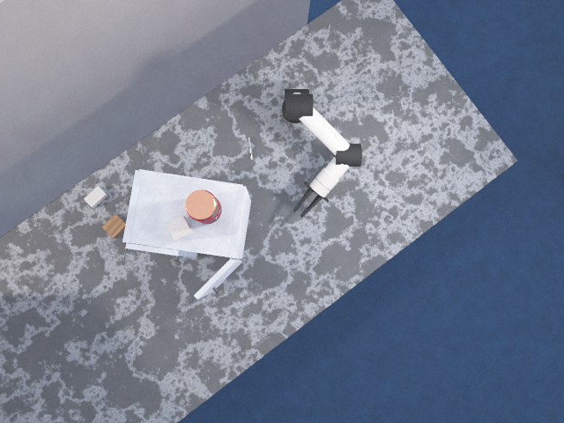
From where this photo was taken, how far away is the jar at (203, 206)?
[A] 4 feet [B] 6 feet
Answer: [A]
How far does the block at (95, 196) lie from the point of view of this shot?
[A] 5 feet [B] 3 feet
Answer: [A]
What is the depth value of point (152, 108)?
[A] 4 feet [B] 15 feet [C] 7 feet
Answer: [C]
